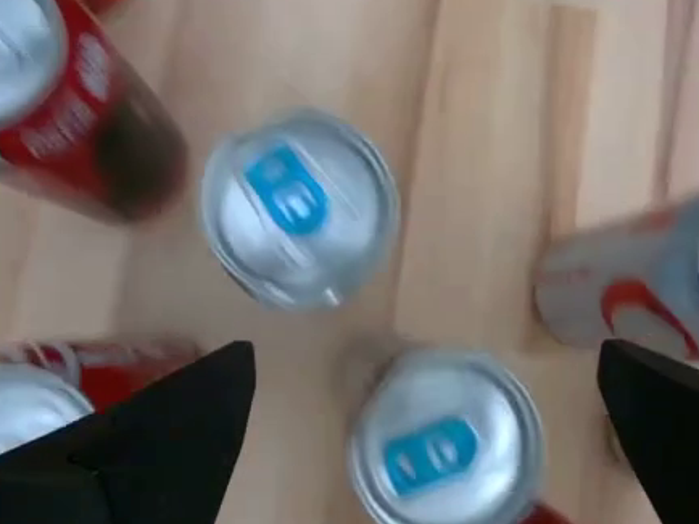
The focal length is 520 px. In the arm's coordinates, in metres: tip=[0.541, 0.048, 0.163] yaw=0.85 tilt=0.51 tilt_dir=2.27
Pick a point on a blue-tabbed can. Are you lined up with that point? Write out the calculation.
Blue-tabbed can: at (445, 449)
Spot straight below the gripper: (413, 355)
Gap right in the image ≈ 0.008 m
Gap up in the image ≈ -0.025 m
Image right, in the arm's axes = (cos(yaw), sin(yaw)) = (cos(0.85), sin(0.85)) = (0.660, 0.751)
Image up, in the arm's axes = (-sin(yaw), cos(yaw)) = (-0.751, 0.660)
Move = gap right * image right + gap up * image up = 0.008 * (0.660, 0.751) + (-0.025) * (-0.751, 0.660) = (0.024, -0.010) m
Goal = tip + move = (0.541, 0.048) + (0.024, -0.010) = (0.565, 0.038) m
Distance to move = sqrt(0.024^2 + (-0.010)^2) = 0.026 m
Lined up (within 0.02 m)? 0.026 >= 0.02, so no
